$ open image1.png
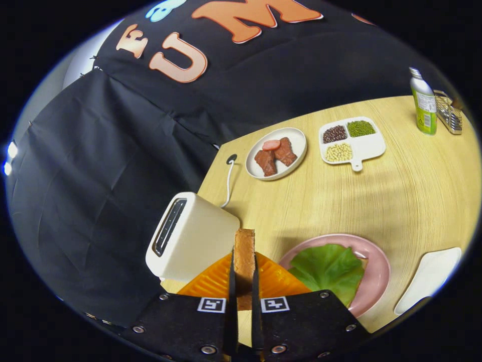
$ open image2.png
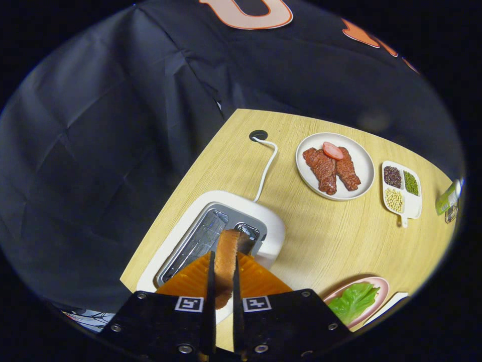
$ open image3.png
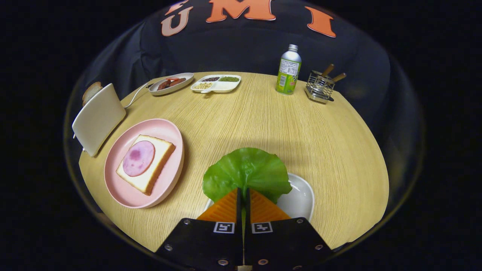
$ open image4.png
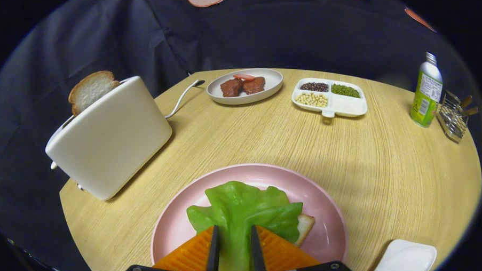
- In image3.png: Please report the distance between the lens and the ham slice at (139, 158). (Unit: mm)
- 151 millimetres
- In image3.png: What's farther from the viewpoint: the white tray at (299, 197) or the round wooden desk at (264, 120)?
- the round wooden desk
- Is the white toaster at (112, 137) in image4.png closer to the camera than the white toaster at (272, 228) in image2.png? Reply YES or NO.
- NO
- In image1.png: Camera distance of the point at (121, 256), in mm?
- 631 millimetres
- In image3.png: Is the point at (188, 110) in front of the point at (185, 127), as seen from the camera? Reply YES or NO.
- NO
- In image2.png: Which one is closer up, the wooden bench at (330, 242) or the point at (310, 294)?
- the point at (310, 294)
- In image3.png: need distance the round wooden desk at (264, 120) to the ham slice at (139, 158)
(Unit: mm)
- 260 millimetres
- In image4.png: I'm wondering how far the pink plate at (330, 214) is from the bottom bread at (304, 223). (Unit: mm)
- 27 millimetres
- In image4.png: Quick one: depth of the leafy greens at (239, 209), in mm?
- 142 millimetres
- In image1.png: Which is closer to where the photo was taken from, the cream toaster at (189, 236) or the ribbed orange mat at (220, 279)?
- the ribbed orange mat
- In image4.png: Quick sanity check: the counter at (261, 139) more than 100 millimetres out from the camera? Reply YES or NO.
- YES
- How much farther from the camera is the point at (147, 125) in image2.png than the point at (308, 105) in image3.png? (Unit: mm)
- 301 millimetres
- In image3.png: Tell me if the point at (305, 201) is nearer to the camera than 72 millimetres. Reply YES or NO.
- NO
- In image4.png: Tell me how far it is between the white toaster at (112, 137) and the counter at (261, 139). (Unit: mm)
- 241 millimetres
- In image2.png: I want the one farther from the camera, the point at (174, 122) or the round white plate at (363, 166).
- the point at (174, 122)
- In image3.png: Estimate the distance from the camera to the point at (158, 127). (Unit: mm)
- 211 millimetres
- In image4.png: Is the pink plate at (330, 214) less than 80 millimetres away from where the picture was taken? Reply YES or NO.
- NO
